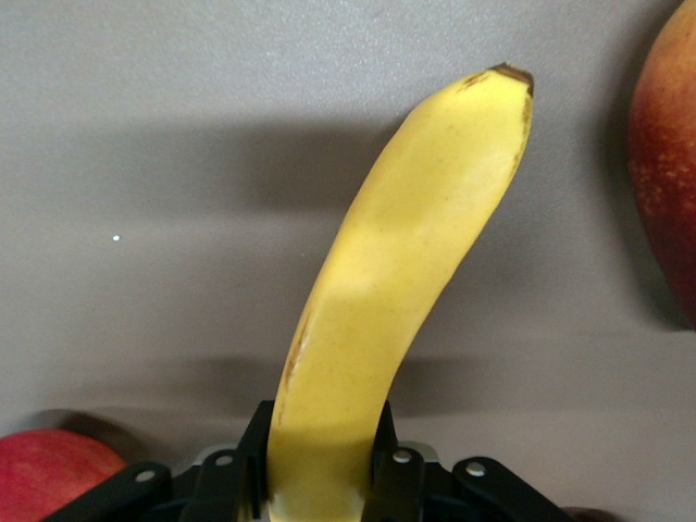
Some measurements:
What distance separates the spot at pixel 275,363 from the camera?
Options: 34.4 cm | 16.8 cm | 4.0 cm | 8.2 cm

16.8 cm

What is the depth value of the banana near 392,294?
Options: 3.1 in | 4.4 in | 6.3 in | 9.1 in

4.4 in

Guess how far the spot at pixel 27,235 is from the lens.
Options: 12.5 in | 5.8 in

5.8 in

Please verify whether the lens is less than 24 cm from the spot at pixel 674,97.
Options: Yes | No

Yes

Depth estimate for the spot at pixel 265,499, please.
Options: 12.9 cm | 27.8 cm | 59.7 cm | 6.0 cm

12.9 cm

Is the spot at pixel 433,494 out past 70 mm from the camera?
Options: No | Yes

Yes

